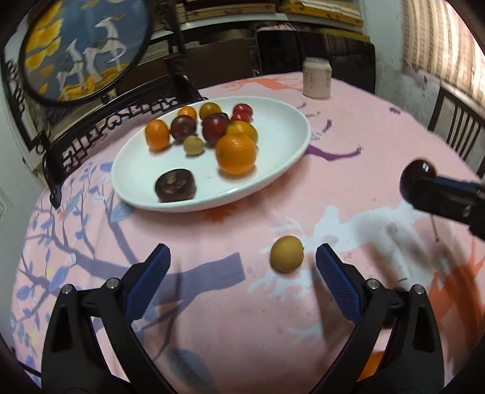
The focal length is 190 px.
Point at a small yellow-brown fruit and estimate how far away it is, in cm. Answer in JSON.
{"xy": [286, 253], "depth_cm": 11.6}
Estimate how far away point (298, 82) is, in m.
0.444
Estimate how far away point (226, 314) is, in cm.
10.7
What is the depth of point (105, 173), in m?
0.243
